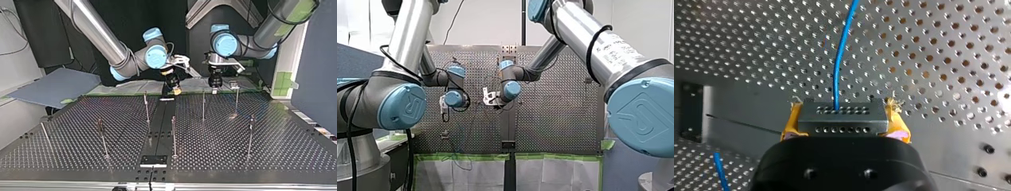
What depth does the camera see the dark connector at [841, 121] at?
110 mm
How much depth separates the spot at pixel [933, 143] from the spot at pixel [733, 36]?
62 mm
Of the spot at pixel [714, 115] and the spot at pixel [961, 11], which has the smaller depth?
the spot at pixel [961, 11]
At what distance from the camera does the spot at pixel [869, 38] appear?
303 mm
distance from camera to the spot at pixel [911, 33]?
288 mm
What distance is there between the dark connector at [841, 121] and the spot at pixel [933, 143]?
226 mm
dist the spot at pixel [714, 115] to the spot at pixel [911, 33]?
329 mm
